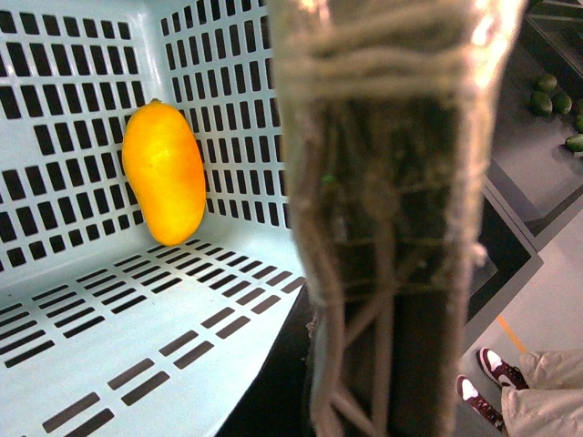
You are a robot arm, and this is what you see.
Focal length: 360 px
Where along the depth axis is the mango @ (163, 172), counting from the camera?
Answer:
about 270 millimetres
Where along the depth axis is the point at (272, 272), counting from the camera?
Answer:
about 265 millimetres
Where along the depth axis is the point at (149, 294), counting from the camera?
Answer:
about 247 millimetres
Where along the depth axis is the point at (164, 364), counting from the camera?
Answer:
about 194 millimetres
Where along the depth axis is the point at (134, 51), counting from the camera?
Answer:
about 287 millimetres
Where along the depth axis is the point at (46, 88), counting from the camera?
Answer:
about 247 millimetres
